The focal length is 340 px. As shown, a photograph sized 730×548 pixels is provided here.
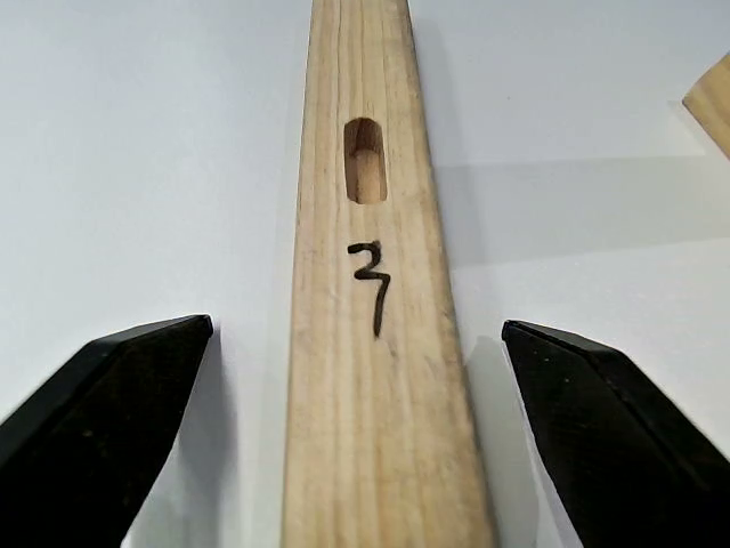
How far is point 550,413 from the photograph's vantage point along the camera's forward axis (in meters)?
0.074

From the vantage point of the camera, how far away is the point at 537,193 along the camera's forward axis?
0.408ft

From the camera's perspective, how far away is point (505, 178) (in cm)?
12.6

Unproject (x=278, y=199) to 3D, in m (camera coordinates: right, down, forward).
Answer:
(-0.029, -0.033, 0.116)

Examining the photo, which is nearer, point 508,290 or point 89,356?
point 89,356

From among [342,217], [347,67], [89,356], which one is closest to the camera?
[89,356]

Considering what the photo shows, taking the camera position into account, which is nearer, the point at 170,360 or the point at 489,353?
the point at 170,360

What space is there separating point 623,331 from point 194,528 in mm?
125

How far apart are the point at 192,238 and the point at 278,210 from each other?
2.8 centimetres

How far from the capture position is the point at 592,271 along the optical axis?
0.112 metres

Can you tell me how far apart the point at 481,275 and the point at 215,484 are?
0.302 ft

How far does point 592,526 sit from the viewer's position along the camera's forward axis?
0.207 ft

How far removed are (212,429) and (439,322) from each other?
0.062 metres

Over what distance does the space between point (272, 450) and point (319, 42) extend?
0.429 feet

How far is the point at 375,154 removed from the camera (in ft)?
0.343

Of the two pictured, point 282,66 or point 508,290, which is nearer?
point 508,290

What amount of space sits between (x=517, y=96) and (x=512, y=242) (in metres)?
0.076

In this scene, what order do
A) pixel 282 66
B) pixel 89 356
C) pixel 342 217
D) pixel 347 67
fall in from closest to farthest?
pixel 89 356 < pixel 342 217 < pixel 347 67 < pixel 282 66

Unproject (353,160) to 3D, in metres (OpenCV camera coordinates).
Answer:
(-0.004, -0.041, 0.103)

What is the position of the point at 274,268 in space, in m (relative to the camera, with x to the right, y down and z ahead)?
(-0.028, -0.009, 0.107)

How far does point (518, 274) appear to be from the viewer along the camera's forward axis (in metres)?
0.109

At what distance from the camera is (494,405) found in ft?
0.304

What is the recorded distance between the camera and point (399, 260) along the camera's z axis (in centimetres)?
8.4
